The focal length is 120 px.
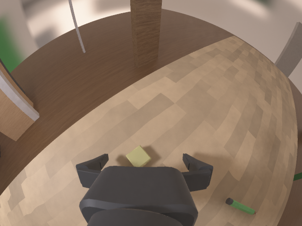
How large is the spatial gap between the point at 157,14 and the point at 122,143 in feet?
3.992

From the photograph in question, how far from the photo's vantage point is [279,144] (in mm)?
169

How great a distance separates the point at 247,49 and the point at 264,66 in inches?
5.64

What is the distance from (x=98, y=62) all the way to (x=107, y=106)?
1443 mm

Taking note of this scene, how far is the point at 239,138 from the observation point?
0.184m

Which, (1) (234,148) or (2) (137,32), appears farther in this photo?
(2) (137,32)

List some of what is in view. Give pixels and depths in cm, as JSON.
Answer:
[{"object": "pencil", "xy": [240, 206], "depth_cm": 10.9}, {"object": "block", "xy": [138, 157], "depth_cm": 15.3}]

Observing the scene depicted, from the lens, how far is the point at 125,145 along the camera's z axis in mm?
176

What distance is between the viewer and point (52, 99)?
3.348ft

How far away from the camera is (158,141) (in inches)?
7.17

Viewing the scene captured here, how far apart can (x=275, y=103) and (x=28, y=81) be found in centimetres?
279.3

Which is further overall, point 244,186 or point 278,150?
point 278,150

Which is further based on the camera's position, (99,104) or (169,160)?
(99,104)

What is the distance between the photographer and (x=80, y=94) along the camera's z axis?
105.6 cm

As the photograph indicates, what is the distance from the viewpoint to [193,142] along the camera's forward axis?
182 mm

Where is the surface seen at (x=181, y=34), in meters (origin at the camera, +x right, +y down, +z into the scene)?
(0.602, -1.555, 1.941)

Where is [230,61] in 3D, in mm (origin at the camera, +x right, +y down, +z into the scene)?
(283, -183, 331)

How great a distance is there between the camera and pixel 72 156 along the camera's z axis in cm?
16.0
